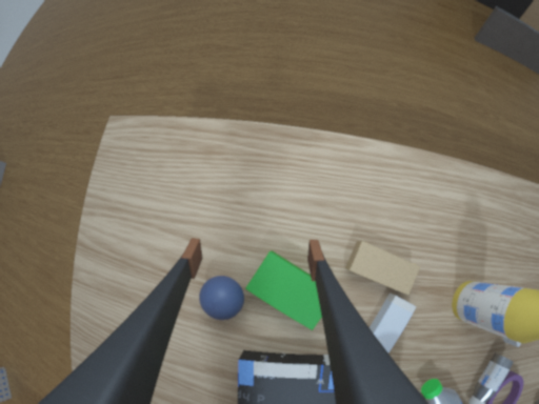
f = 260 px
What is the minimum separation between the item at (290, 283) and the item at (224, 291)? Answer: 0.3 in
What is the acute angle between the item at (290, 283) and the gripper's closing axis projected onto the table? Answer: 32 degrees
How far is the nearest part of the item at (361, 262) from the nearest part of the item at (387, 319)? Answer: 0.3 in
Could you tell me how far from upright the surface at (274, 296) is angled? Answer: 90 degrees
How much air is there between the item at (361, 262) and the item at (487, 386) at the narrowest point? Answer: 9.1 in
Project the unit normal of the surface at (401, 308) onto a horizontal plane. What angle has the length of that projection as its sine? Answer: 0 degrees
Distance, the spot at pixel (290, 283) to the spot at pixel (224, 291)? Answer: 3.0 in
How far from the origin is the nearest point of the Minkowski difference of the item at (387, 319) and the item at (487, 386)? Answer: 8.2 in
